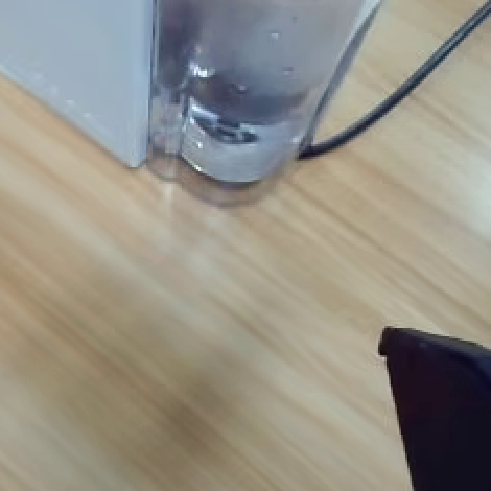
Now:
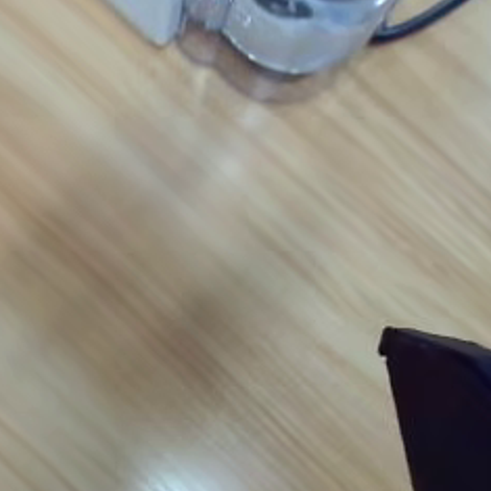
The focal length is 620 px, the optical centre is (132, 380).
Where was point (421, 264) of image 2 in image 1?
[362, 326]
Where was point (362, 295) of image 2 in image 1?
[313, 353]
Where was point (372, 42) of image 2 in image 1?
[302, 157]
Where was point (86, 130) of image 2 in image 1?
[79, 234]
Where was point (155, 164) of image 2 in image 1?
[136, 257]
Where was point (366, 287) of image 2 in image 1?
[316, 346]
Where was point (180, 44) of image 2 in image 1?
[149, 166]
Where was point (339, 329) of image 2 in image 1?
[298, 382]
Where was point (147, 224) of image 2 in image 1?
[131, 304]
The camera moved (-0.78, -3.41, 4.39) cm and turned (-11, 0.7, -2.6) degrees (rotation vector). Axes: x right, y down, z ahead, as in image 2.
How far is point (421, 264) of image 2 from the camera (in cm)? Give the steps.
Match in image 1: (362, 326)
Lens distortion: small
Corrected for the turn = (362, 326) rotated by (11, -0.7, 2.6) degrees = (366, 214)
Shift in x = 366 - 421 = -55 px
Pixels from centre = 366 - 132 = 234 px
Depth = (focal length * move right - pixels from centre * move ahead) / shift = (620 * (-0.78) - 234 * 4.39) / (-55) = (-483.6 - 1027.26) / (-55) = -1510.86 / (-55) = 27.5 cm
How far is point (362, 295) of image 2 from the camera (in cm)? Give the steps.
Match in image 1: (313, 353)
Lens distortion: small
Corrected for the turn = (313, 353) rotated by (11, -0.7, 2.6) degrees = (313, 240)
Shift in y = 240 - 295 = -55 px
Pixels from centre = 240 - 380 = -140 px
Depth = (focal length * move down - pixels from centre * move ahead) / shift = (620 * (-3.41) - (-140) * 4.39) / (-55) = (-2114.2 - (-614.6)) / (-55) = -1499.6 / (-55) = 27.3 cm
